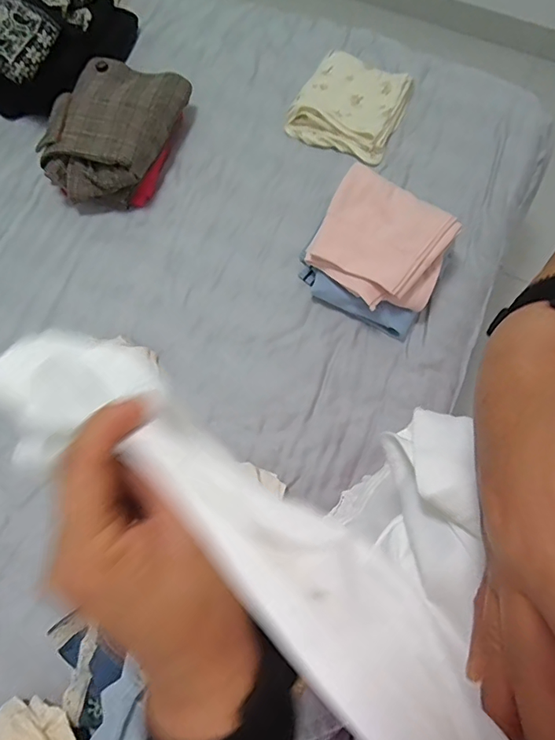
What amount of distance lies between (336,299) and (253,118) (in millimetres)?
449

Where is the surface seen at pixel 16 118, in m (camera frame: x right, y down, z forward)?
(-0.526, -0.508, 0.967)

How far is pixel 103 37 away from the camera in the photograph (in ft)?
3.363

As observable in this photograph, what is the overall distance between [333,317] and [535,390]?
0.647 metres

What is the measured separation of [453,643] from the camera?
0.249m

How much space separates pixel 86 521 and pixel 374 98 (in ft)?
3.310

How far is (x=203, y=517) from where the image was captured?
7.36 inches

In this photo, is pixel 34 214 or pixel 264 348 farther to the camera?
pixel 34 214

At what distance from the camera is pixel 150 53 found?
3.309 feet

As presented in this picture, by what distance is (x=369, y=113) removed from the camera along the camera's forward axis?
936 millimetres

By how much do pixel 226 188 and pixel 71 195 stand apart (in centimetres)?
28.1

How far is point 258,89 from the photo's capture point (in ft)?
3.294

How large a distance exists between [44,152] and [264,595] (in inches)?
35.34

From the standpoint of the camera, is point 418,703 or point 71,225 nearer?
point 418,703

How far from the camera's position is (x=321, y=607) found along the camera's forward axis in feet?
0.578

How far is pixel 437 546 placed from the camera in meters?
0.261

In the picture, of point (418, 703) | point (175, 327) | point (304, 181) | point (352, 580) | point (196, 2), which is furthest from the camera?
point (196, 2)

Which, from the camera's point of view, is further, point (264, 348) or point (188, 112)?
point (188, 112)

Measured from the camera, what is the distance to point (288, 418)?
770mm

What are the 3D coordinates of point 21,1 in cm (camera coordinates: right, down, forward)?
(-46.0, -66.4, 86.2)

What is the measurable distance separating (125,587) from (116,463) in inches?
1.84

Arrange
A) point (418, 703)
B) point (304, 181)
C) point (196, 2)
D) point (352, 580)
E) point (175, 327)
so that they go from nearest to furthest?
point (418, 703)
point (352, 580)
point (175, 327)
point (304, 181)
point (196, 2)

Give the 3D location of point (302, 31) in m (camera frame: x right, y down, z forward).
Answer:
(0.054, -0.744, 1.051)
